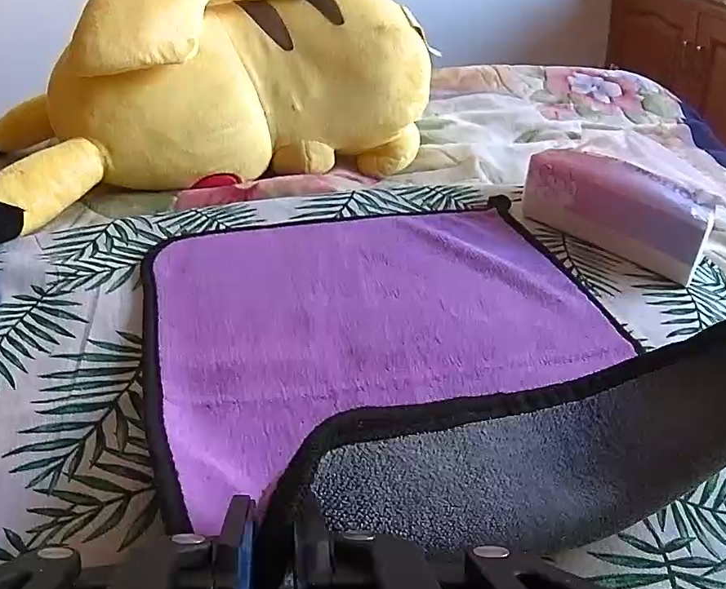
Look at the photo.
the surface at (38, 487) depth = 23.6 cm
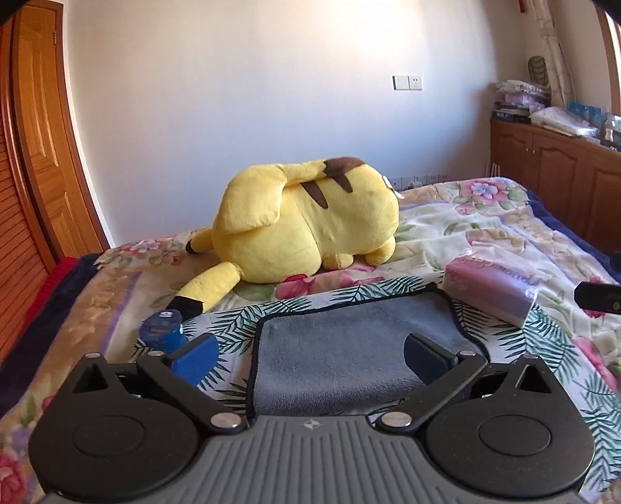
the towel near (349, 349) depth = 37.3 cm
